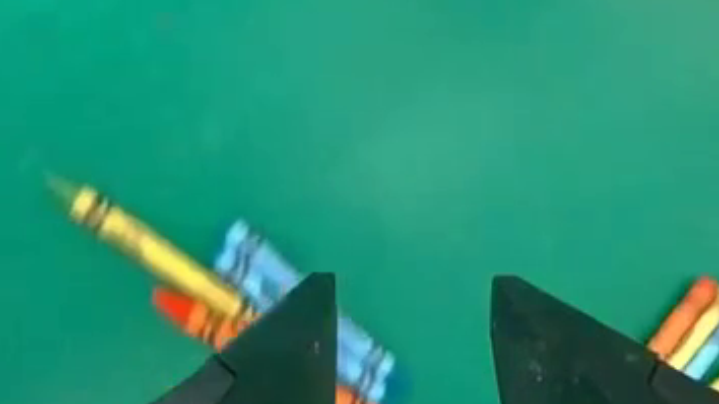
Is the closest approach of the TCP's axis to the yellow crayon at pixel [141, 242] within 2 inches? Yes or no? No
Approach-axis distance from fingertips to the yellow crayon at pixel [141, 242], please. Answer in inches. Write numbers in words. Four inches
